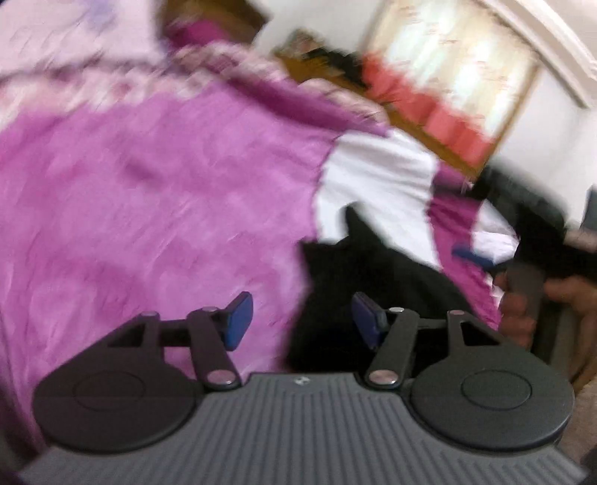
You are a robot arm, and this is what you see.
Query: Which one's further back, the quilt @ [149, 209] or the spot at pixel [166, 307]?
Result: quilt @ [149, 209]
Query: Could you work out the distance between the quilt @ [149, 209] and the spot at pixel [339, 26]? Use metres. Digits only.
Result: 2.9
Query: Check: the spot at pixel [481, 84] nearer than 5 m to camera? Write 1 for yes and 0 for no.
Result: 1
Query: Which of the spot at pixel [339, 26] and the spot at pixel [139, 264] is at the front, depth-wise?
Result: spot at pixel [139, 264]
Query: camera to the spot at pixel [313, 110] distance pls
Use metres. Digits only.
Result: 0.8
